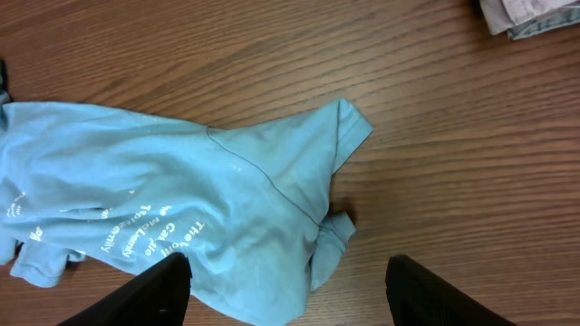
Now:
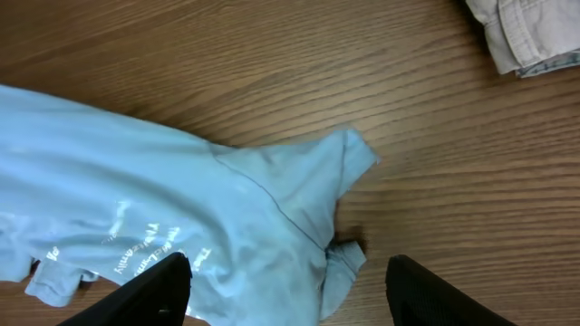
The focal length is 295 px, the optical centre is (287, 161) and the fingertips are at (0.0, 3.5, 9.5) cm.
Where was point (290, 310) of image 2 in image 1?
[280, 286]
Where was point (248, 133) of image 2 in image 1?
[233, 105]
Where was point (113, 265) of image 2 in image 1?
[100, 244]
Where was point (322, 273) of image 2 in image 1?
[313, 246]
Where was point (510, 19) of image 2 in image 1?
out of view
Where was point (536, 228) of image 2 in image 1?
[524, 194]
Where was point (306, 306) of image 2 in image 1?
[297, 281]
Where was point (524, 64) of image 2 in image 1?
[517, 22]
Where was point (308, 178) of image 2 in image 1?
[302, 153]
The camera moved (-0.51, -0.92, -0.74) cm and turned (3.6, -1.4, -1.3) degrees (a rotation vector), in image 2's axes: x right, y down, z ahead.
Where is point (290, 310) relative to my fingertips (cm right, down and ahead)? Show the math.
Match in image 1: (280, 286)
Lens distortion: small
Corrected for the turn = (280, 286) rotated by (-3.6, 1.4, 1.3) degrees = (284, 308)
Shift in x = 284 - 290 = -6 px, too small to triangulate
Depth ≈ 25.6 cm
Right of the camera = (x - centre x) · depth / focal length = (290 - 287) · 25.6 / 295 = 0.3 cm
Down from the camera = (y - centre y) · depth / focal length = (310 - 161) · 25.6 / 295 = 12.9 cm
From the fingertips = (right, down, depth) - fingertips = (0.3, 12.9, 25.6) - (0.0, 3.5, 9.5) = (0.3, 9.4, 16.1) cm
Between the fingers? no
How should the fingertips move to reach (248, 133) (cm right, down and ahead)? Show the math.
Match in image 1: (233, 105)
Lens distortion: small
Corrected for the turn = (233, 105) rotated by (-3.6, 1.4, 1.3) degrees = (242, 123)
Shift in y = 123 - 133 = -10 px
Pixels from centre = 123 - 161 = -38 px
Depth = (focal length · move down - pixels from centre · move ahead) / shift = (295 · (-0.92) - (-38) · (-0.74)) / (-10) = (-271.4 - 28.12) / (-10) = -299.52 / (-10) = 30.0 cm
Right of the camera = (x - centre x) · depth / focal length = (248 - 287) · 30.0 / 295 = -4.0 cm
Down from the camera = (y - centre y) · depth / focal length = (133 - 161) · 30.0 / 295 = -2.8 cm
From the fingertips = (right, down, depth) - fingertips = (-4.0, -2.8, 30.0) - (0.0, 3.5, 9.5) = (-4.0, -6.3, 20.5) cm
Between the fingers? no
